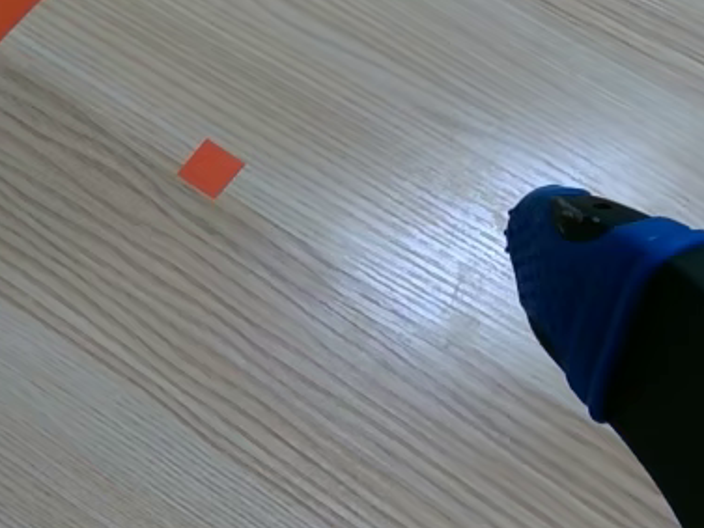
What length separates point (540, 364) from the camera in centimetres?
29.7

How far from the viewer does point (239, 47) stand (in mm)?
311

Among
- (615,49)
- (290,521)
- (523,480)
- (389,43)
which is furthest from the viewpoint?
(615,49)

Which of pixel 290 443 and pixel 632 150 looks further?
pixel 632 150

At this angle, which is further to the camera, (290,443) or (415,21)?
(415,21)

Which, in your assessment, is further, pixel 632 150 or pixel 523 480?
pixel 632 150

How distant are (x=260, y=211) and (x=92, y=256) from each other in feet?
0.222

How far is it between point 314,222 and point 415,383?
0.073 meters

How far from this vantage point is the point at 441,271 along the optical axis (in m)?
0.300

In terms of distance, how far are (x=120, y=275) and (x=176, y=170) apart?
0.048 m

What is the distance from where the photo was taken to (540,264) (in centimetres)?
10.9

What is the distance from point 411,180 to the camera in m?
0.309

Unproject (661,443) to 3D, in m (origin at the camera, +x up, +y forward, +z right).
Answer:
(-0.021, 0.092, 0.037)

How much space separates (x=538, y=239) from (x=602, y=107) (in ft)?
0.836

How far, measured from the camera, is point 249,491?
0.261m

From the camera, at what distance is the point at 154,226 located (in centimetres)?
28.0

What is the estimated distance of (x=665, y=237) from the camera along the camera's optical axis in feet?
0.296

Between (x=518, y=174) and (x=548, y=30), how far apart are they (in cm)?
7.9

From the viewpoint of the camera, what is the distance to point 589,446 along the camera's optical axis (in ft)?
0.955

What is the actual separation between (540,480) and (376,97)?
166 millimetres

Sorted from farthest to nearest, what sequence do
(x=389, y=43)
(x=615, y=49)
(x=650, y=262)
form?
(x=615, y=49) → (x=389, y=43) → (x=650, y=262)

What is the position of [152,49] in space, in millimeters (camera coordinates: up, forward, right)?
(92, 302, -86)

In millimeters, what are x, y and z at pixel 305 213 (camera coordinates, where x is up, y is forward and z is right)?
(21, 295, -19)
